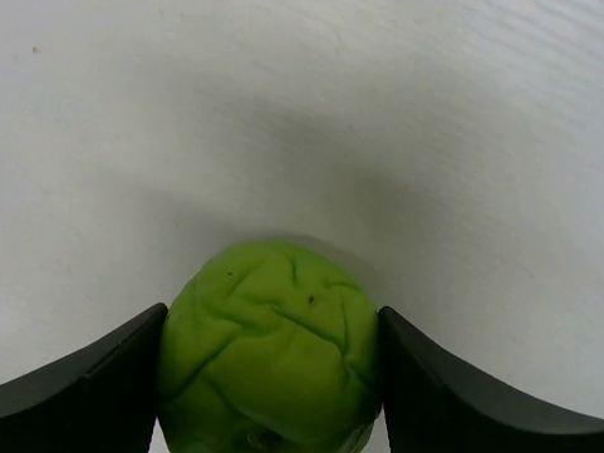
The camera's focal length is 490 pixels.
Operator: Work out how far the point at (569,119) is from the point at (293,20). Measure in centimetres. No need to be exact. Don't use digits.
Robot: nine centimetres
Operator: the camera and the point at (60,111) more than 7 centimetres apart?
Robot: yep
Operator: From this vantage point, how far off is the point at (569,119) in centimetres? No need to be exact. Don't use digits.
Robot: fifteen centimetres
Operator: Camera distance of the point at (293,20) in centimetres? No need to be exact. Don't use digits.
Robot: fifteen centimetres
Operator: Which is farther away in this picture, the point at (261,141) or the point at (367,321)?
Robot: the point at (261,141)
